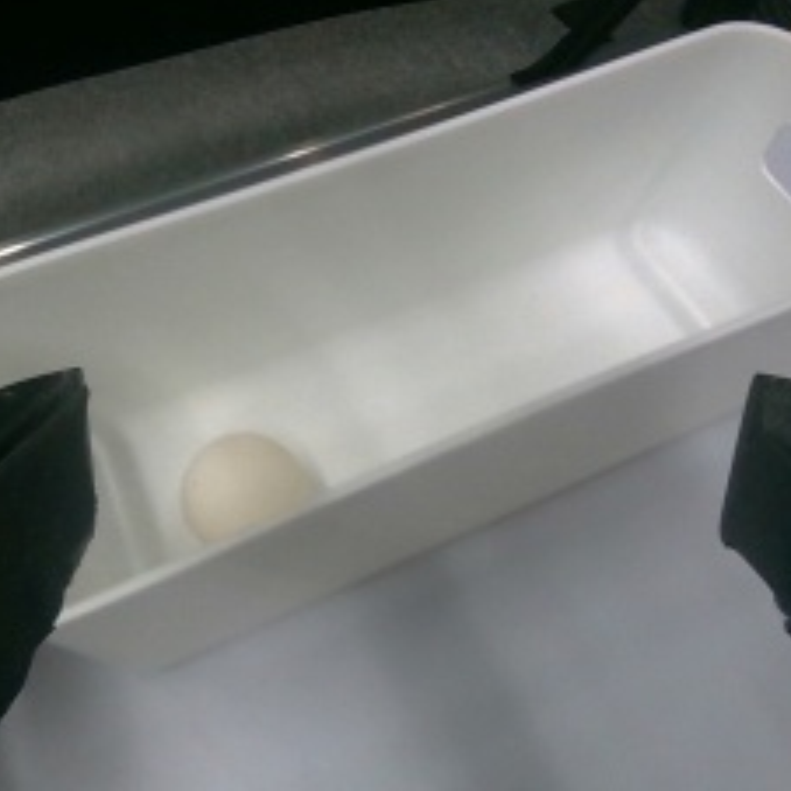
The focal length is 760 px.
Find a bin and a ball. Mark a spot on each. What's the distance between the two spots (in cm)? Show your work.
Bin: at (572, 162), depth ~ 26.2 cm
Ball: at (243, 481), depth ~ 24.4 cm
Offset across the image ~ 15.5 cm
Depth offset = 26.2 - 24.4 = 1.8 cm
Straight-line distance = sqrt(offset across the image**2 + depth offset**2) = sqrt(15.5**2 + 1.8**2) = 15.6 cm
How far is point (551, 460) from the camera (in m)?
0.217
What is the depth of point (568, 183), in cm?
27.2
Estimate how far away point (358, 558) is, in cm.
22.0
